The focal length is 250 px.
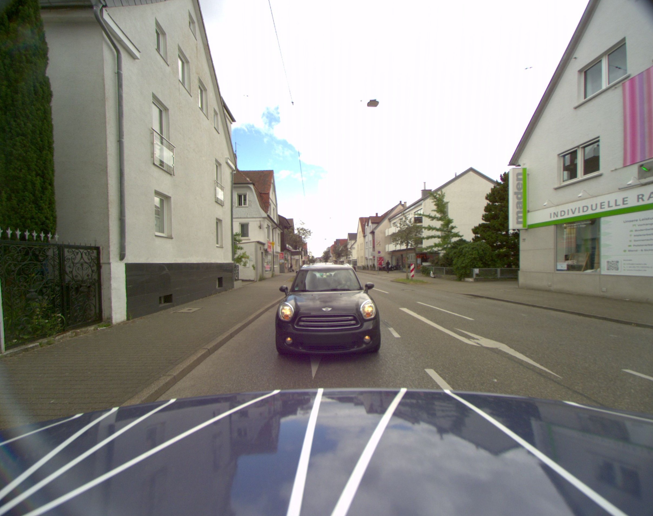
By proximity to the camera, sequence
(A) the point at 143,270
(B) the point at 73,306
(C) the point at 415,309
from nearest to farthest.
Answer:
1. (B) the point at 73,306
2. (A) the point at 143,270
3. (C) the point at 415,309

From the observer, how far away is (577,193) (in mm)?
10515

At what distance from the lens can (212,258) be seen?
1147 cm

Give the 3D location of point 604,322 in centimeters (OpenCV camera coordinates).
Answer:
(741, 172, 668)

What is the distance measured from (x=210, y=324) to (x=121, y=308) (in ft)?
6.92

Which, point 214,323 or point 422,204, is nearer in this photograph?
point 214,323

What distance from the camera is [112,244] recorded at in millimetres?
5793

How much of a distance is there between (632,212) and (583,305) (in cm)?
349

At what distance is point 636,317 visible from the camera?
23.2 feet

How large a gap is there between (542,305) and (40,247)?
1413 centimetres

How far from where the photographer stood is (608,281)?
929 cm

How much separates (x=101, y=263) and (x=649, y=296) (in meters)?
15.9

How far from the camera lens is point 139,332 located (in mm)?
5653

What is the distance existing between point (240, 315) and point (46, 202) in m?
4.93

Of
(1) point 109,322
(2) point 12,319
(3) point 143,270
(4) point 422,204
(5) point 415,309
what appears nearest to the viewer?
(2) point 12,319

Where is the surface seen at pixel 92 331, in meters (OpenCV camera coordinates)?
(-5.36, 1.68, 5.44)

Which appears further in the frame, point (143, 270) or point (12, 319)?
point (143, 270)

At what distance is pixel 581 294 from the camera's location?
33.4 feet

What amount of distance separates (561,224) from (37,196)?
17.0 metres

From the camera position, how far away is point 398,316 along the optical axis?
7643 mm

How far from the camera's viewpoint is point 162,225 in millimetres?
8002

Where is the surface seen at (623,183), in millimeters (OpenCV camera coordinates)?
(10451, -2591, 8990)

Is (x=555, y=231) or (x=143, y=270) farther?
(x=555, y=231)
